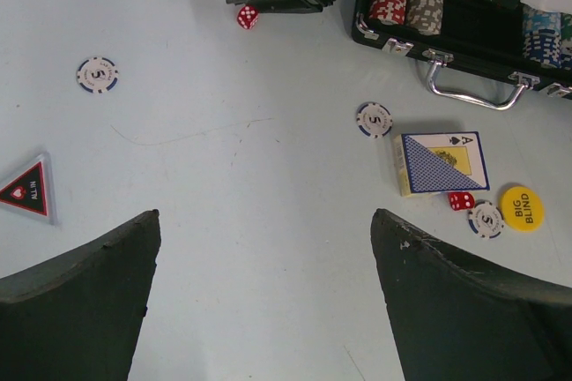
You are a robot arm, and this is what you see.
In this image, is the card deck seen at 443,162 less than 100 mm from the tips of the fingers? No.
How far to the left or right of where the gripper is pointing is the yellow disc seen at 520,206? About 279 mm right.
how far ahead along the gripper direction is the yellow disc seen at 520,206 153 mm along the approach axis.
